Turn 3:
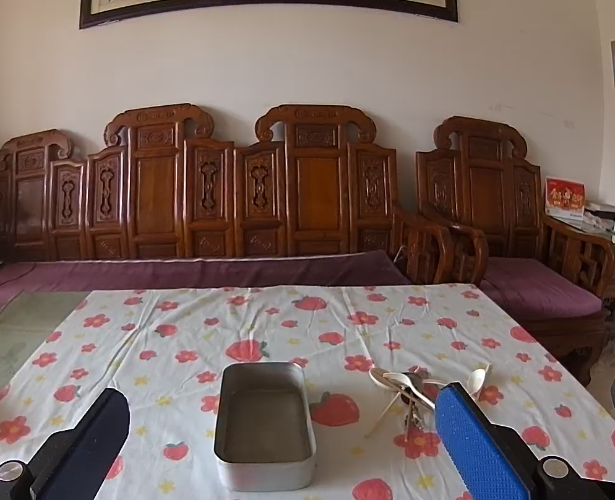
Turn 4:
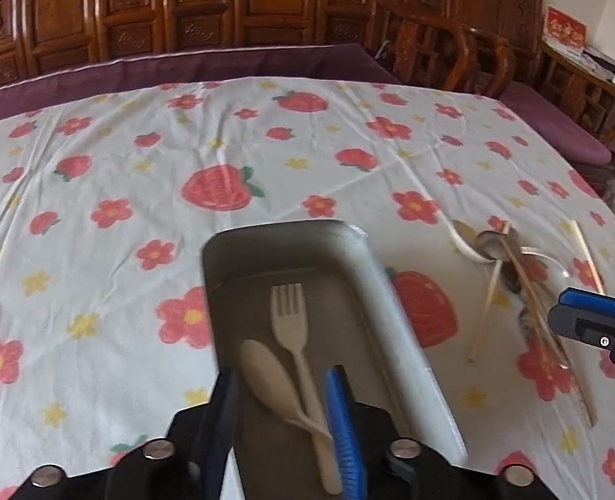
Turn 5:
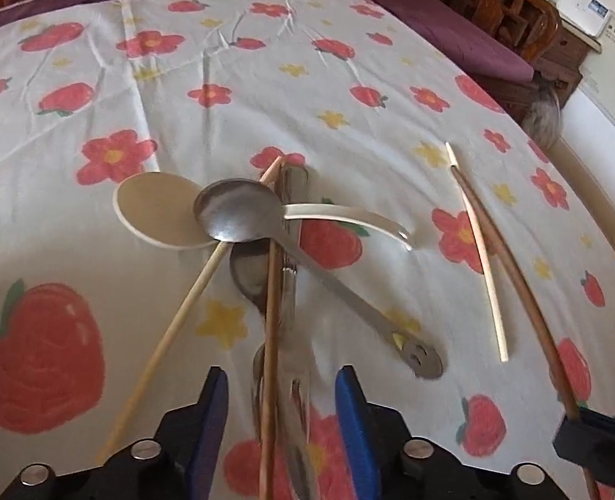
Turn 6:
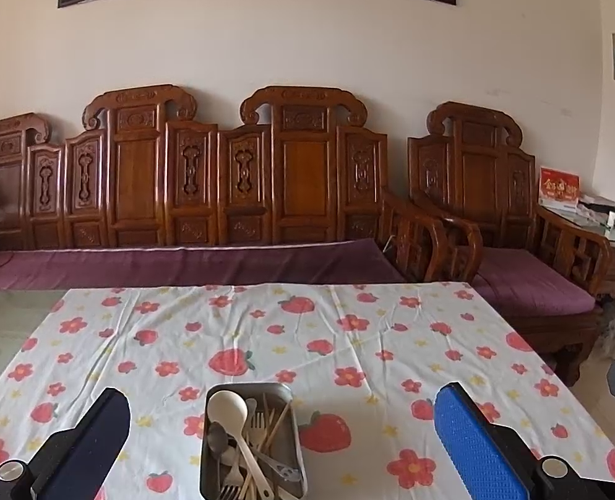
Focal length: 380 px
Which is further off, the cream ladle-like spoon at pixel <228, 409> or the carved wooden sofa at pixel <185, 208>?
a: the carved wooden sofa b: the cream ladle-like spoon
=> a
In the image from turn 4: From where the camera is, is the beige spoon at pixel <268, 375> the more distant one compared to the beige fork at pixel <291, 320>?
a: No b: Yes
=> a
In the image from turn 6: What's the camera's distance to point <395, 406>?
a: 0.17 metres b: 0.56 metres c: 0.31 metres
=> b
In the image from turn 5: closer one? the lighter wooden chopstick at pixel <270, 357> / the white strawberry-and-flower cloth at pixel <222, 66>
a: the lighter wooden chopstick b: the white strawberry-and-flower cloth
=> a
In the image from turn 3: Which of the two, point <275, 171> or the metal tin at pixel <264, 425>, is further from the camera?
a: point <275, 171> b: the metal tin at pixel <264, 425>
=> a
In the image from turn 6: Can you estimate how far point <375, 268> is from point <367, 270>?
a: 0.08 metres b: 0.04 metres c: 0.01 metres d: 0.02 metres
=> b
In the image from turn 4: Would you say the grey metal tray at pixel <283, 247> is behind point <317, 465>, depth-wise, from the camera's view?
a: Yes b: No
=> a
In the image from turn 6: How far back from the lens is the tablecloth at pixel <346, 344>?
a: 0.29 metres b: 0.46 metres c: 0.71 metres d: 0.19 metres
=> c
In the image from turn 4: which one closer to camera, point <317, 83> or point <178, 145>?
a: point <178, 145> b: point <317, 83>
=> a
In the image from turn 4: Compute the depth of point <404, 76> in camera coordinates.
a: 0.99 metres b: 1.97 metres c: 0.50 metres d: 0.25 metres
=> a
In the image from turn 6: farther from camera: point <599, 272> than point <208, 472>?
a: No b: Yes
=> b
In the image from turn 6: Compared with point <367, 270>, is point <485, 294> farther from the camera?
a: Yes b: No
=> b
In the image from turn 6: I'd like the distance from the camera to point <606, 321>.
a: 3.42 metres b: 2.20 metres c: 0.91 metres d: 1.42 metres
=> d
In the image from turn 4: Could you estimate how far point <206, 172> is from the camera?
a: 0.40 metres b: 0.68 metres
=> a
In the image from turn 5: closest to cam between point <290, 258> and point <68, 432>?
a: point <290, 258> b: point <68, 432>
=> b
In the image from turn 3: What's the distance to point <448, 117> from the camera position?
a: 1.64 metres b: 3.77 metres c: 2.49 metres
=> a
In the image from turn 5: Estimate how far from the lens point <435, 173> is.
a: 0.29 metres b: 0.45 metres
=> a
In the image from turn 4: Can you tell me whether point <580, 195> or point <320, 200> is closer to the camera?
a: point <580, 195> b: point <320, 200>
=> b
